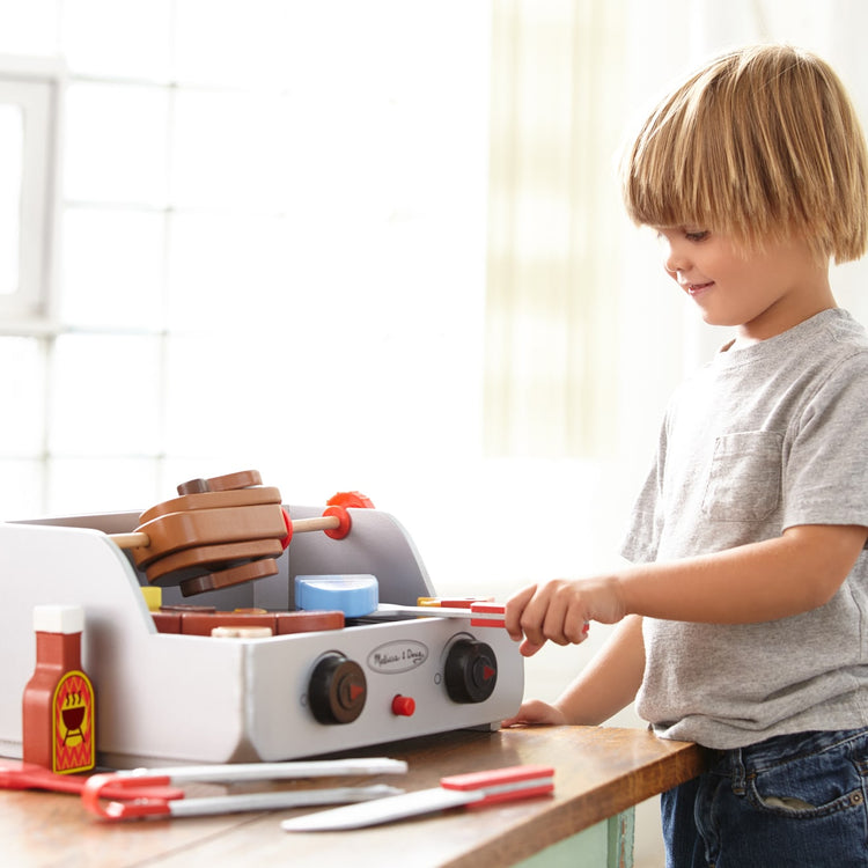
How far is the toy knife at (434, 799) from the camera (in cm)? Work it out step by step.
Edges: (283, 823), (554, 777)
Real size parallel to the image plane ~ 16.8 cm
Size in the image = sqrt((554 - 283)**2 + (823 - 777)**2) = 275 px
Focal length ~ 2620 px
Distance = focal length * real size / size in the image = 2620 * 16.8 / 275 = 160.1 cm
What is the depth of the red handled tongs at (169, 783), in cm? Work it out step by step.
Edges: (80, 794), (404, 773)
Real size parallel to the image plane ~ 19.9 cm
Size in the image = sqrt((404 - 80)**2 + (794 - 773)**2) = 325 px
Distance = focal length * real size / size in the image = 2620 * 19.9 / 325 = 160.4 cm
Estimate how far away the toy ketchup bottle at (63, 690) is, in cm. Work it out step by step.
Edges: (59, 606), (58, 774)
Real size parallel to the image plane ~ 10.8 cm
Size in the image = sqrt((59 - 58)**2 + (774 - 606)**2) = 168 px
Distance = focal length * real size / size in the image = 2620 * 10.8 / 168 = 168.4 cm
